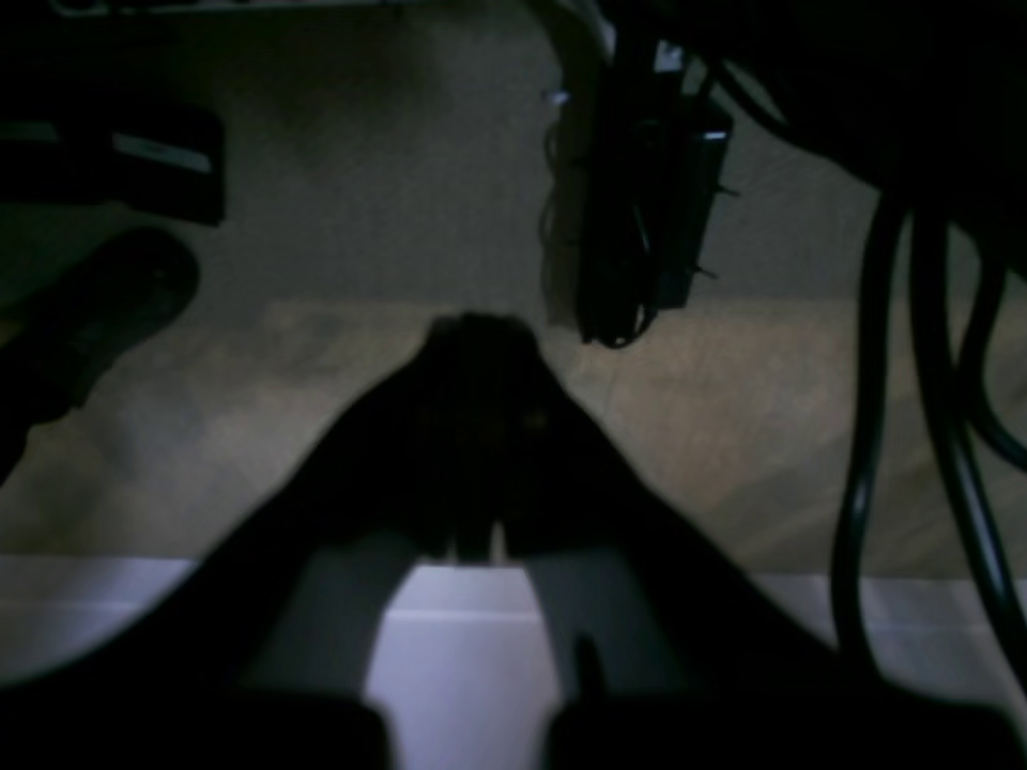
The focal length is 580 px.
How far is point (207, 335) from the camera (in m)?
0.789
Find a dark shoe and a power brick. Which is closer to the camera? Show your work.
Dark shoe: at (112, 290), depth ≈ 67.8 cm
Power brick: at (648, 204), depth ≈ 58.6 cm
Compare the depths: 58.6 < 67.8
Closer to the camera: power brick
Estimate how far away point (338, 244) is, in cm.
69.6
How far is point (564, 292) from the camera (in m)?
0.731
